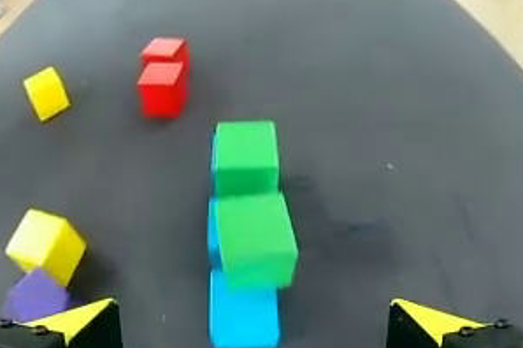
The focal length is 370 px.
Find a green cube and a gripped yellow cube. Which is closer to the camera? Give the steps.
Green cube: pixel (253, 224), depth ~ 14.7 cm
Gripped yellow cube: pixel (48, 95), depth ~ 27.3 cm
Comparison: 14.7 < 27.3
Answer: green cube
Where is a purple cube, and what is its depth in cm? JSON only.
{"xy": [35, 297], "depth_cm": 14.9}
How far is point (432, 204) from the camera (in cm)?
22.6
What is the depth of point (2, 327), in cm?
6.4
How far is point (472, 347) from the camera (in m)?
0.064
